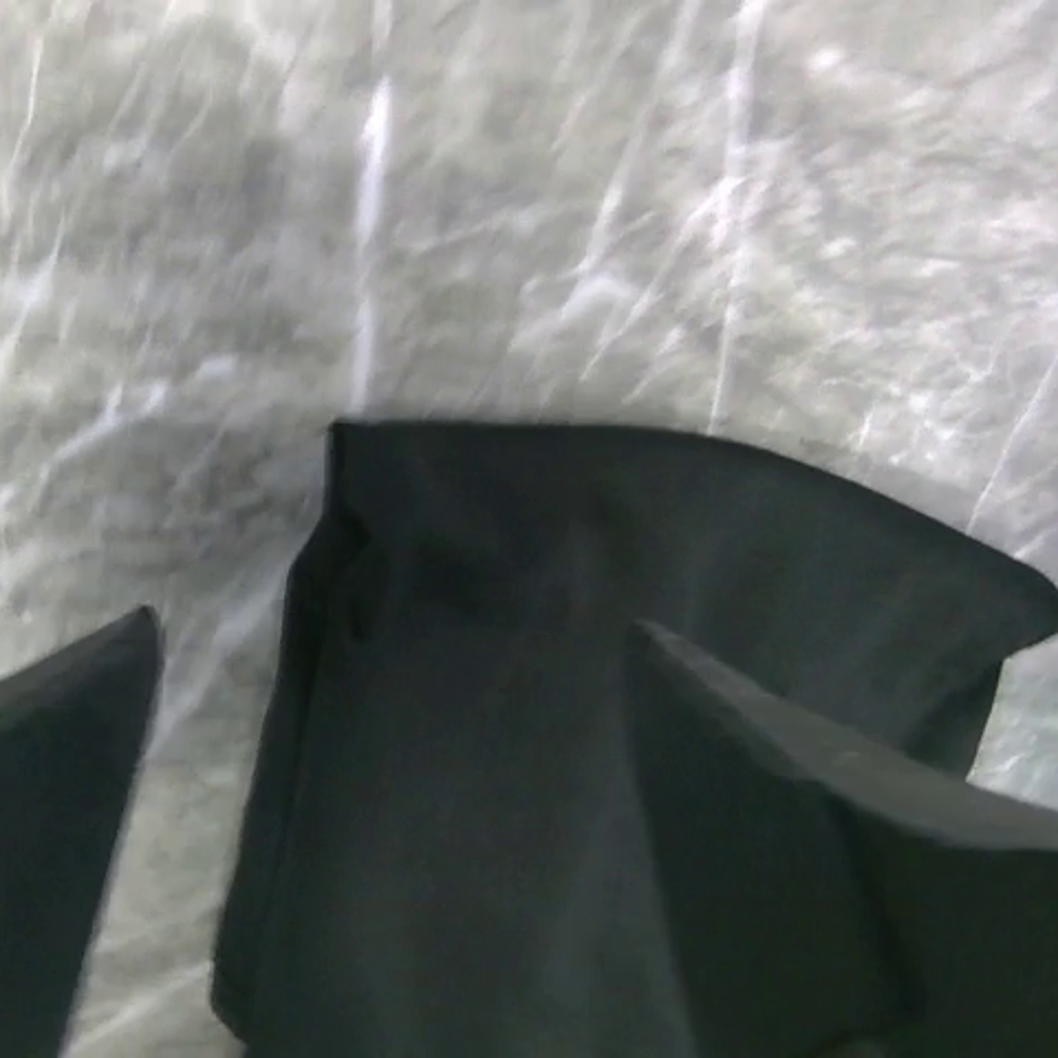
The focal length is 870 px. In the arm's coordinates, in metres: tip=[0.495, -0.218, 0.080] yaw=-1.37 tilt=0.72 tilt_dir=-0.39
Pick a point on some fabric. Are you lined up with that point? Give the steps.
Fabric: at (444, 891)
Spot straight below the gripper: (283, 537)
Gap right in the picture ≈ 0.043 m
Gap up in the picture ≈ -0.112 m
Picture right, in the arm's axes = (cos(yaw), sin(yaw)) = (cos(-1.37), sin(-1.37)) = (0.199, -0.980)
Picture up, in the arm's axes = (-sin(yaw), cos(yaw)) = (0.980, 0.199)
Move = gap right · picture right + gap up · picture up = 0.043 · (0.199, -0.980) + (-0.112) · (0.980, 0.199) = (-0.101, -0.064) m
Target = tip + move = (0.495, -0.218) + (-0.101, -0.064) = (0.394, -0.282) m
Length of the move = √((-0.101)² + (-0.064)²) = 0.120 m
Lined up (within 0.02 m)? 0.120 ≥ 0.02, so no
